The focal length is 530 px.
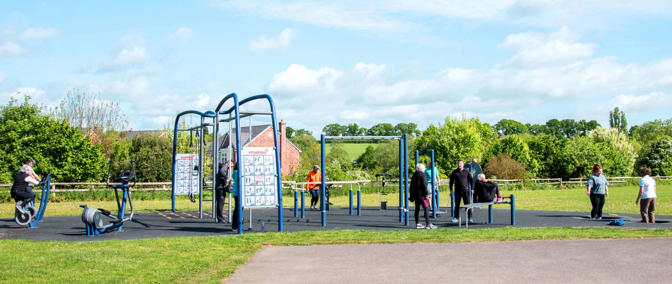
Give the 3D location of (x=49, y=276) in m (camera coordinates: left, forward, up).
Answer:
(3.77, 6.92, -1.77)

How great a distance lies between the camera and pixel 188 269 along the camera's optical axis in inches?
292

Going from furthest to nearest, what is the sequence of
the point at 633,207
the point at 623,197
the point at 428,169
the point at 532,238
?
the point at 623,197 → the point at 633,207 → the point at 428,169 → the point at 532,238

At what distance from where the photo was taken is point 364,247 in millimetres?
9516

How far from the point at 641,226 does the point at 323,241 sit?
25.4ft

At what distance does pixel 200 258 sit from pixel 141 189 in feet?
73.2

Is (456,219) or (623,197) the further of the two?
(623,197)

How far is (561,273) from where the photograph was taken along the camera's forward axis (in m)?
7.23

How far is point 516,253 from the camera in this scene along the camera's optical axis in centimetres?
881

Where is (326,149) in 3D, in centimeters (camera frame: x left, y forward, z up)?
(143, 7550, -106)

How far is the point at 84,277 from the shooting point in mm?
6832

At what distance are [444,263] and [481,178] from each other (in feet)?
22.6

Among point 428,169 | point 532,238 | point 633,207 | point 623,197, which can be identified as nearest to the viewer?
point 532,238

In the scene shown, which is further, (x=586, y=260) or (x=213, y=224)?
(x=213, y=224)

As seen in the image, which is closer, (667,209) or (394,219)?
(394,219)

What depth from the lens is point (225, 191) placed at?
531 inches

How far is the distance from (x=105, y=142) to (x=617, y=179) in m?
46.3

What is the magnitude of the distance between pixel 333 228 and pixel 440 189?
27886mm

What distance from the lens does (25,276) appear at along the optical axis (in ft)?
22.6

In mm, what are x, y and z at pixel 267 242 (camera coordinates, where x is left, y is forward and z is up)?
(1306, 10086, -1928)

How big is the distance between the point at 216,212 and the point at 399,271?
323 inches

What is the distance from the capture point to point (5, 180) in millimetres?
27406

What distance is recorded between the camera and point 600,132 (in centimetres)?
7806
